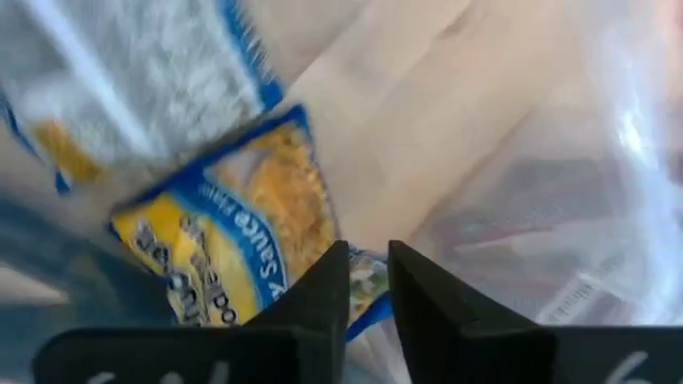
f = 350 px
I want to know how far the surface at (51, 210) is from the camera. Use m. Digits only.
0.171
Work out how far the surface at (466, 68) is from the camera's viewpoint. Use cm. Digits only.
22.4
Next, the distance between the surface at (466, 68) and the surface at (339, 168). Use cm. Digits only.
10.6
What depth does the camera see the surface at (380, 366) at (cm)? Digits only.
27.3
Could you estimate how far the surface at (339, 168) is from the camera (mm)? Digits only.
216
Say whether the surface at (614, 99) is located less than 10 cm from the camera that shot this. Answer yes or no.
no
